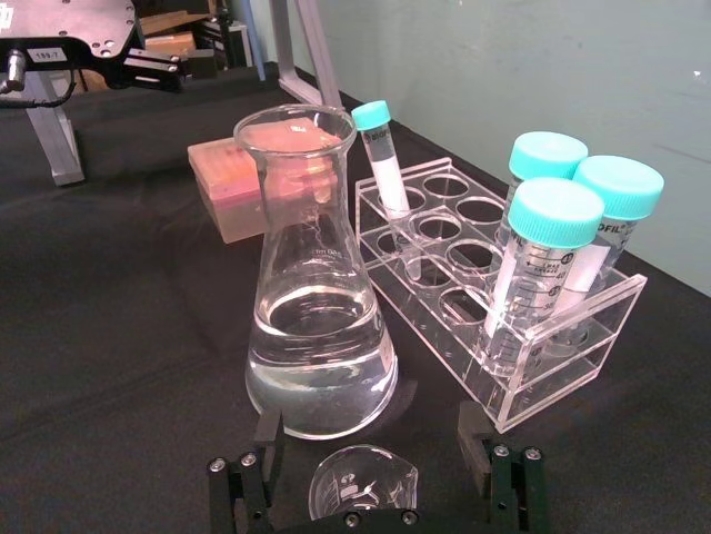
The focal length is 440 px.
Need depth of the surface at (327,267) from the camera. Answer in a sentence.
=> The surface at (327,267) has a depth from the camera of 18.5 centimetres.
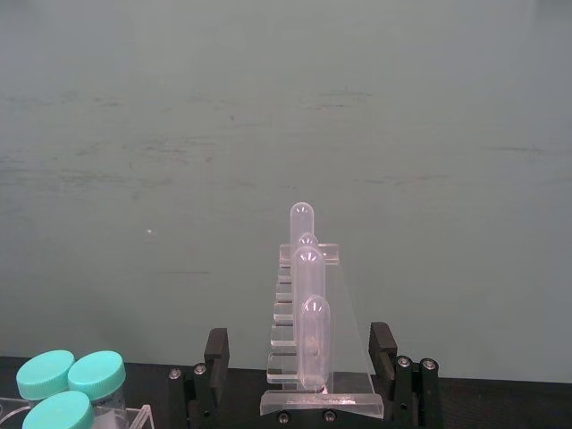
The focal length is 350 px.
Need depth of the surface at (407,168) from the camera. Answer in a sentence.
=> The surface at (407,168) has a depth from the camera of 56.4 centimetres.
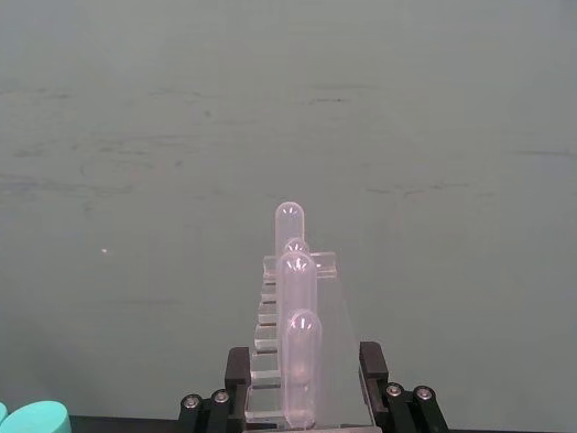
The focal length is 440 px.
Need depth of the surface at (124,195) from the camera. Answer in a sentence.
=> The surface at (124,195) has a depth from the camera of 62.4 centimetres.
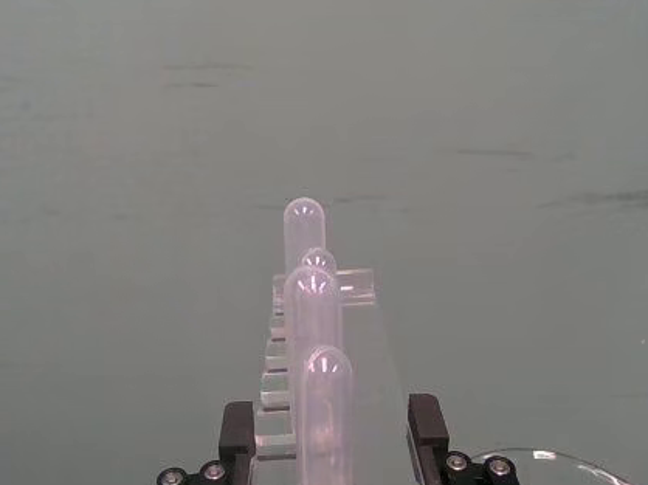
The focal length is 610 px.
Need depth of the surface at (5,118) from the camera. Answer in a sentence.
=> The surface at (5,118) has a depth from the camera of 58.4 centimetres.
